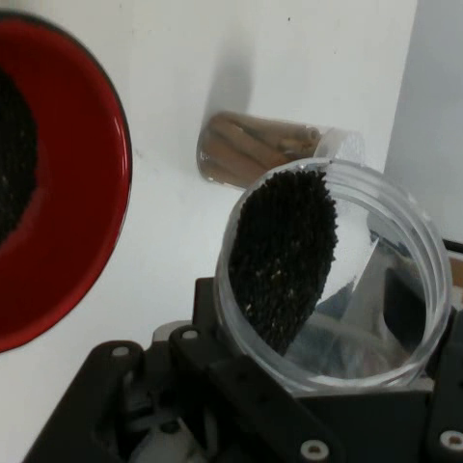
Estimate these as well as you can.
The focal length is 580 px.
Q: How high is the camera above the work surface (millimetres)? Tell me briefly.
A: The camera is at 276 mm.
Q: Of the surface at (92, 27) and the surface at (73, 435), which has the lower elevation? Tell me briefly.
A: It's the surface at (92, 27).
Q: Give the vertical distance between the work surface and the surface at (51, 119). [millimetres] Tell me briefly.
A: Its height is 27 mm.
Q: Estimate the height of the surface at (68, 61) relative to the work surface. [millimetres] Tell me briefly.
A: It's 56 mm up.
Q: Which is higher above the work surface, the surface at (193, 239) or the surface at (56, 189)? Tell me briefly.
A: It's the surface at (56, 189).
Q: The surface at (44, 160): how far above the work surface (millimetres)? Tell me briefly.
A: Its height is 19 mm.
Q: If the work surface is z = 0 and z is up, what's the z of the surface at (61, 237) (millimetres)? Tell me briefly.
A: It's 35 mm up.
